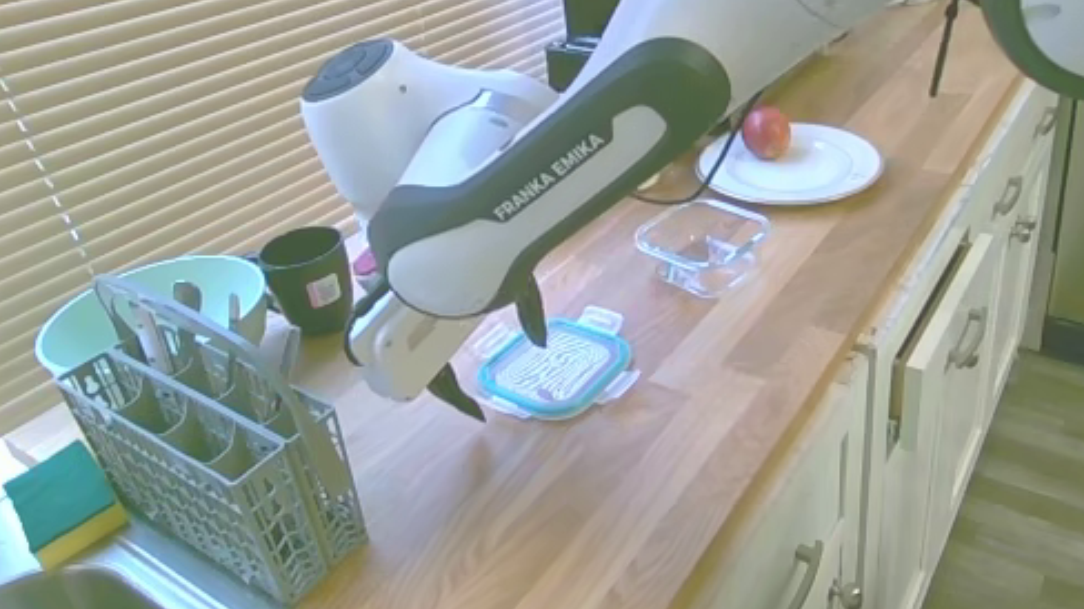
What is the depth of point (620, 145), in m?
0.451
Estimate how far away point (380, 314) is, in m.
0.650
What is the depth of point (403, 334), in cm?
65.8
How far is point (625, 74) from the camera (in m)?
0.431
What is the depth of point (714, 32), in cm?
43.1
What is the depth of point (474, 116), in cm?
55.9
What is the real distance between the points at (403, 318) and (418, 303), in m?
0.142
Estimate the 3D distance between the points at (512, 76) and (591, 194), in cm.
15.7
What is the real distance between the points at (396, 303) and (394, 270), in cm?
15.6
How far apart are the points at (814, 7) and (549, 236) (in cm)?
19.0
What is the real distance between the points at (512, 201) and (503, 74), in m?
0.147
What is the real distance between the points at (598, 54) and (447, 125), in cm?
15.3
